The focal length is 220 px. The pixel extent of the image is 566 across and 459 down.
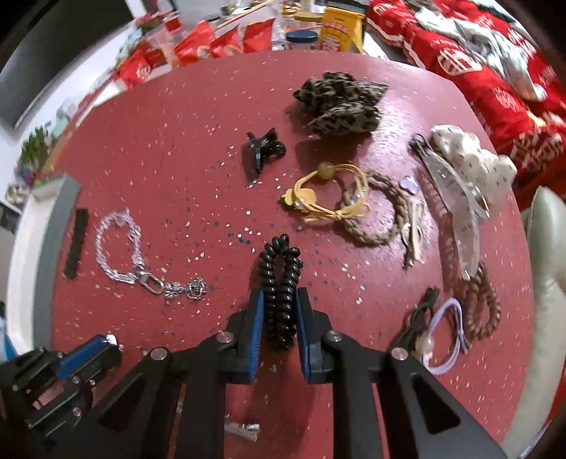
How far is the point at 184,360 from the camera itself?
0.207 ft

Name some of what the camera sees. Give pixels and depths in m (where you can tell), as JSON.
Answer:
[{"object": "white spotted bow", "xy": [474, 158]}, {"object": "bead", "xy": [325, 171], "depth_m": 0.152}, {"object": "black spiral coil hair tie", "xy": [281, 279]}, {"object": "tan braided rope band", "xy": [378, 215]}, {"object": "leopard-print fabric scrunchie", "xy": [340, 102], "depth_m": 0.149}, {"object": "lilac elastic hair tie", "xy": [445, 335]}]

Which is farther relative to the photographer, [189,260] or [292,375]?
[189,260]

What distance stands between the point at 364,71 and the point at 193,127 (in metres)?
0.23

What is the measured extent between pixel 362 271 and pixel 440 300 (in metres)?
0.07

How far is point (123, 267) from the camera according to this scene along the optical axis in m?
0.15

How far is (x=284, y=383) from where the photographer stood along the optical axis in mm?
118

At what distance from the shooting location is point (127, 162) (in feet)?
0.65

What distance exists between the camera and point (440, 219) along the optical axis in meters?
0.14

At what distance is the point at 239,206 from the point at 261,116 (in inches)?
4.10

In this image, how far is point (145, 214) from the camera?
16.9cm

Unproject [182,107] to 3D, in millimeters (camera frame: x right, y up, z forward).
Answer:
(-119, 167, 217)

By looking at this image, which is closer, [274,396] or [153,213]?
[274,396]

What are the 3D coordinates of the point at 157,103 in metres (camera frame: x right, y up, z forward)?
(-0.173, 0.200, 0.233)

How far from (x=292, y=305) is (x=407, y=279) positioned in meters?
0.08

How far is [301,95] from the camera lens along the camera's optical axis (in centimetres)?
16.9

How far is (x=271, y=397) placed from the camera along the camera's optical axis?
11.5 cm
